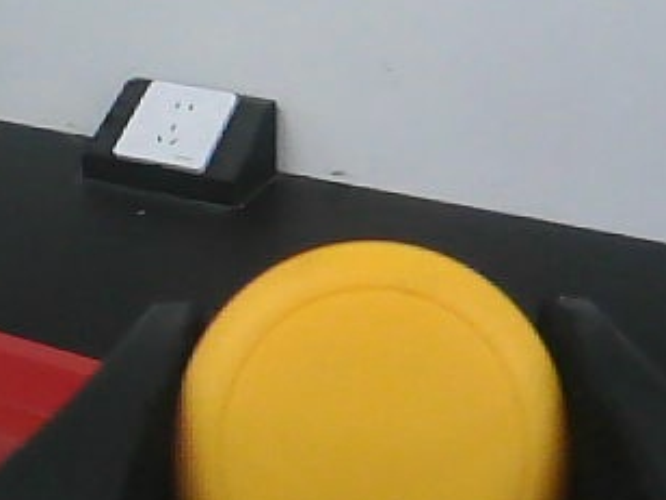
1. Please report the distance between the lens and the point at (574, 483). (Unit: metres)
Roughly 0.104 metres
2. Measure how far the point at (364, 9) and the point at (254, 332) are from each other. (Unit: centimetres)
Roughly 80.8 centimetres
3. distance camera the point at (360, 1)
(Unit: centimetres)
Roughly 88.4 centimetres
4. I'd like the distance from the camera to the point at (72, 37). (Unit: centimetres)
Roughly 100.3 centimetres
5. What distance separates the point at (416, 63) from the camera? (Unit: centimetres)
Roughly 89.1 centimetres
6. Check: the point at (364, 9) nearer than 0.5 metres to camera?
No
